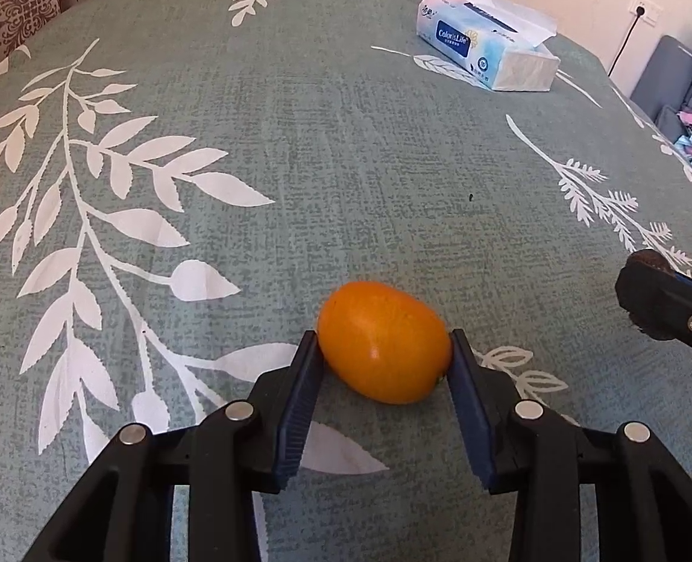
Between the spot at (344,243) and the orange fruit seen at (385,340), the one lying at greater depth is the spot at (344,243).
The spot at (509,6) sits 25.8 cm from the camera.
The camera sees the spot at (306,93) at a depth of 21.8 cm.
